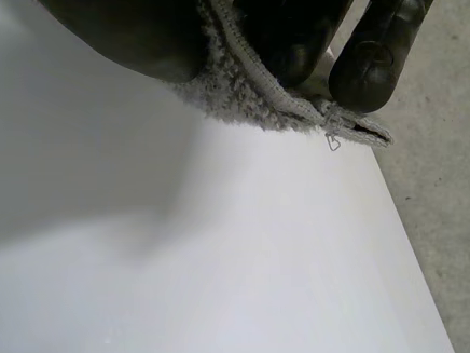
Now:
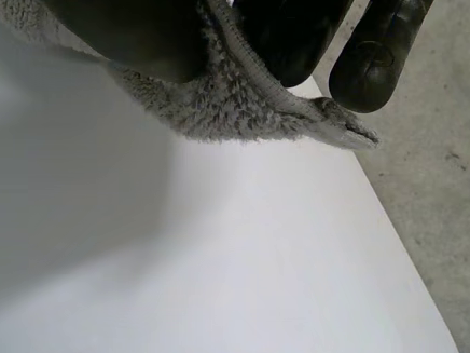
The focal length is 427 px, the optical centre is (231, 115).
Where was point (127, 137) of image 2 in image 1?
[163, 119]
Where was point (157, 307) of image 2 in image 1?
[179, 312]
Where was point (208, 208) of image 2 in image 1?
[239, 209]
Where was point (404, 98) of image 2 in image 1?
[442, 121]
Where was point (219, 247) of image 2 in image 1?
[247, 253]
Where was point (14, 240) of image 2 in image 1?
[32, 215]
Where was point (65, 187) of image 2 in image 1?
[93, 163]
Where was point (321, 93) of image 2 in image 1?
hidden
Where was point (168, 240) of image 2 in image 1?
[196, 238]
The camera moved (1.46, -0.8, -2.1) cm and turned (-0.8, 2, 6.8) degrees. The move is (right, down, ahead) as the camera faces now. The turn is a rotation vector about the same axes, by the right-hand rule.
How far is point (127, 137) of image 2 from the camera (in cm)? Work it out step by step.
In image 1: (163, 119)
Lens distortion: small
Corrected for the turn = (163, 119) rotated by (0.8, -2, -6.8) degrees = (148, 122)
Disparity in x = 148 - 127 = 21 px
Pixels from centre = 148 - 231 = -83 px
Depth = (focal length * move right - pixels from centre * move ahead) / disparity = (427 * 1.46 - (-83) * (-2.1)) / 21 = (623.42 - 174.3) / 21 = 449.12 / 21 = 21.4 cm
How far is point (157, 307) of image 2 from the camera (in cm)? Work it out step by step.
In image 1: (179, 312)
Lens distortion: small
Corrected for the turn = (179, 312) rotated by (0.8, -2, -6.8) degrees = (188, 311)
Disparity in x = 188 - 157 = 31 px
Pixels from centre = 188 - 231 = -43 px
Depth = (focal length * move right - pixels from centre * move ahead) / disparity = (427 * 1.46 - (-43) * (-2.1)) / 31 = (623.42 - 90.3) / 31 = 533.12 / 31 = 17.2 cm
